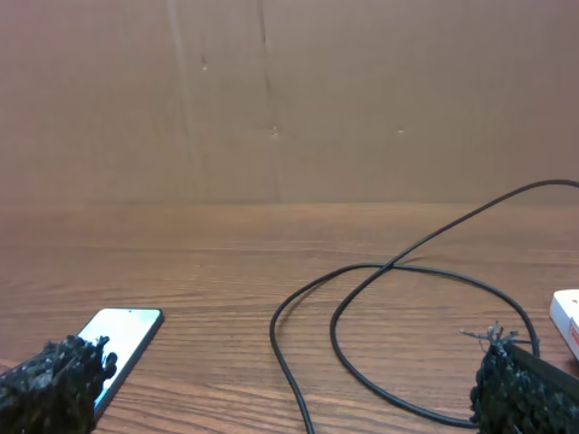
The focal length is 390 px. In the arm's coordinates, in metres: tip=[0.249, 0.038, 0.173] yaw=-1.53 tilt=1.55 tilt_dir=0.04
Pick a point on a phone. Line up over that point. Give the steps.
Phone: pixel (130, 326)
Where the gripper would land: below the image
Error right in the image ≈ -0.180 m
Error up in the image ≈ 0.232 m
Image right, in the arm's axes = (cos(yaw), sin(yaw)) = (cos(-1.53), sin(-1.53)) = (0.041, -0.999)
Image up, in the arm's axes = (-sin(yaw), cos(yaw)) = (0.999, 0.041)
Move = error right * image right + error up * image up = -0.180 * (0.041, -0.999) + 0.232 * (0.999, 0.041) = (0.224, 0.189) m
Target = tip + move = (0.249, 0.038) + (0.224, 0.189) = (0.473, 0.227) m
Length of the move = sqrt(0.224^2 + 0.189^2) = 0.293 m
Lined up before the move (within 0.02 m)? 0.293 >= 0.02, so no
